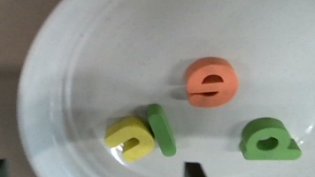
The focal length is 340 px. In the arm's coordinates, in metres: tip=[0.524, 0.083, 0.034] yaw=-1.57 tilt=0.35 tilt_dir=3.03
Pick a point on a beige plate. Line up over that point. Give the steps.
Beige plate: pixel (102, 57)
Going straight down, the gripper lands at: (102, 131)
Gap right in the picture ≈ 0.002 m
Gap up in the picture ≈ 0.047 m
Picture right, in the arm's axes = (cos(yaw), sin(yaw)) = (cos(-1.57), sin(-1.57)) = (0.001, -1.000)
Picture up, in the arm's axes = (-sin(yaw), cos(yaw)) = (1.000, 0.001)
Move = gap right × picture right + gap up × picture up = 0.002 × (0.001, -1.000) + 0.047 × (1.000, 0.001) = (0.047, -0.002) m
New position = tip + move = (0.524, 0.083) + (0.047, -0.002) = (0.571, 0.081) m
Length of the move = √(0.047² + (-0.002)²) = 0.047 m
Lined up before the move (within 0.02 m)? 0.047 ≥ 0.02, so no
